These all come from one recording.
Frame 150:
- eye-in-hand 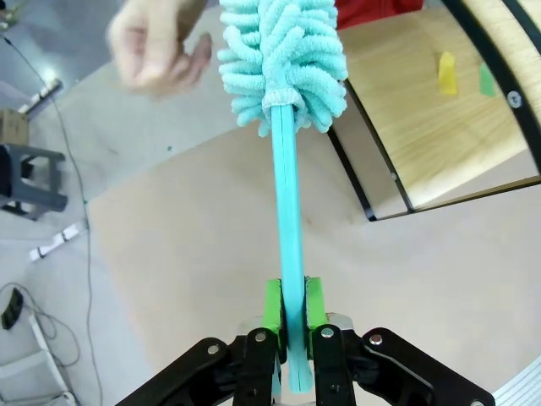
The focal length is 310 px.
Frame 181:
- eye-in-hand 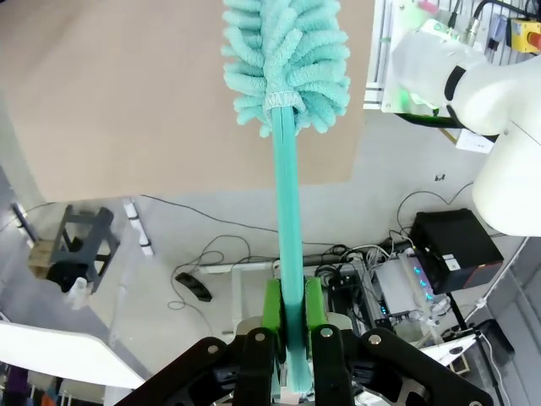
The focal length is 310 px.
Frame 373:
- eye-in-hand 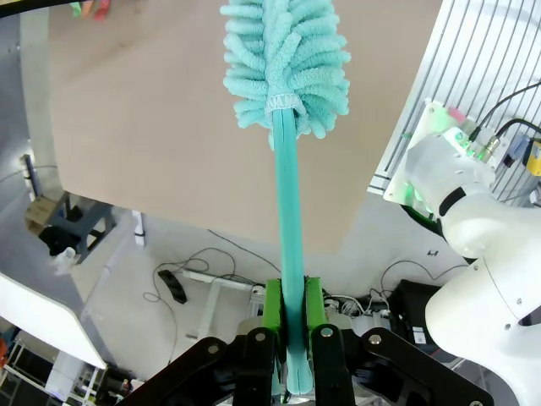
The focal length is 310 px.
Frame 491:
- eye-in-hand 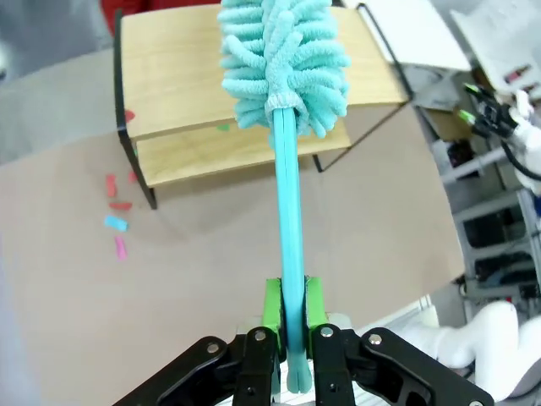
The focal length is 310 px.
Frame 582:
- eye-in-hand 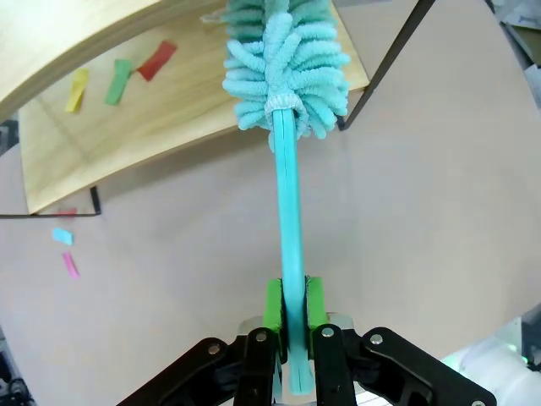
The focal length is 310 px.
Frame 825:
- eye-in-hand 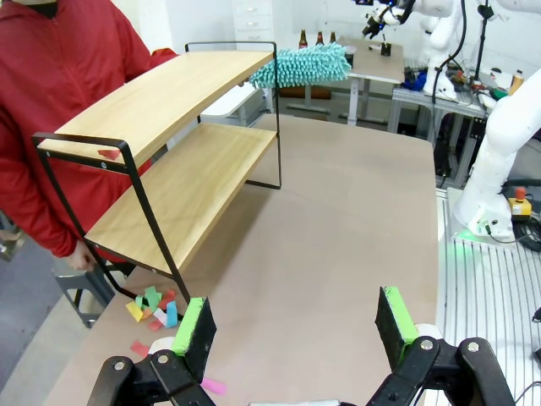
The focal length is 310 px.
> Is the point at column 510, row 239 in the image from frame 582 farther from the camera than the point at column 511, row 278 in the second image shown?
no
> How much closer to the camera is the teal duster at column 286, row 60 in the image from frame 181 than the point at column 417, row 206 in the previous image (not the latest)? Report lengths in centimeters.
30.1 cm
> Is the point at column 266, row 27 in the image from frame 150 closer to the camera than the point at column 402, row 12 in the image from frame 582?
yes
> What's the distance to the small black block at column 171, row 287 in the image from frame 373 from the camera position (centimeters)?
212.3 cm
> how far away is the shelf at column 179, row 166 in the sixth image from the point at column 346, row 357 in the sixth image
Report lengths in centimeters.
45.7 cm
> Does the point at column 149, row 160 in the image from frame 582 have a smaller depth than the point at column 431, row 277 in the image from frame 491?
yes
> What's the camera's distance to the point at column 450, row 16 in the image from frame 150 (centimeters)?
27.6 cm
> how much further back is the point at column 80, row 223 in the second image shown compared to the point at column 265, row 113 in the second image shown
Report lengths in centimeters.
143.0 cm
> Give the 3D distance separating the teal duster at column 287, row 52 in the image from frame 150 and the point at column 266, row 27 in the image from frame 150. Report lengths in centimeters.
1.5 cm
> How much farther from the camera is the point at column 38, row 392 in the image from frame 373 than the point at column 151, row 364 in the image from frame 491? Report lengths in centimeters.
288.7 cm
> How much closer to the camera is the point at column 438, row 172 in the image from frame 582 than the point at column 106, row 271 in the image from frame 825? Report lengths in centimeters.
8.2 cm
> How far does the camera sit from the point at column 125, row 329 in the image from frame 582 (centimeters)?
43.4 cm
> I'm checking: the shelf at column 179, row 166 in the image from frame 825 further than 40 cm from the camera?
yes
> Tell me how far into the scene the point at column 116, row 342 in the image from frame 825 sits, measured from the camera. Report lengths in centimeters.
46.9 cm
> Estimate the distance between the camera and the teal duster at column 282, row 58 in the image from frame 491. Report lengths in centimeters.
11.9 cm
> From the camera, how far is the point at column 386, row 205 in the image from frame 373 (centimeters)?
151.6 cm
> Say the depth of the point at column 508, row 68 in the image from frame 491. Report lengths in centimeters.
140.9 cm
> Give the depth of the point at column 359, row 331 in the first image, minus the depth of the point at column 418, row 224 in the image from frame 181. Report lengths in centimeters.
-139.5 cm
